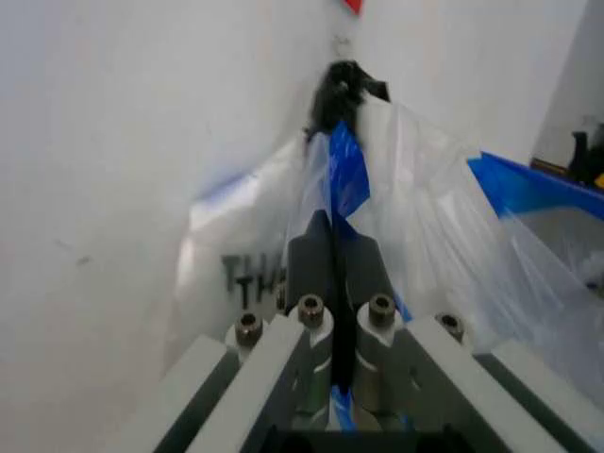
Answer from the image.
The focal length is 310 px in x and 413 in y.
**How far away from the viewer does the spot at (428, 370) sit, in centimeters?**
6.7

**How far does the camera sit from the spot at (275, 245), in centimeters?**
33.1

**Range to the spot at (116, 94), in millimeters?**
256

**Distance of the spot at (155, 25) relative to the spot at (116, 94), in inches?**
2.1

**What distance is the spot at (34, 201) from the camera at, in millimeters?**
251

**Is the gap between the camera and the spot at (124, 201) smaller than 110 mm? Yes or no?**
No.

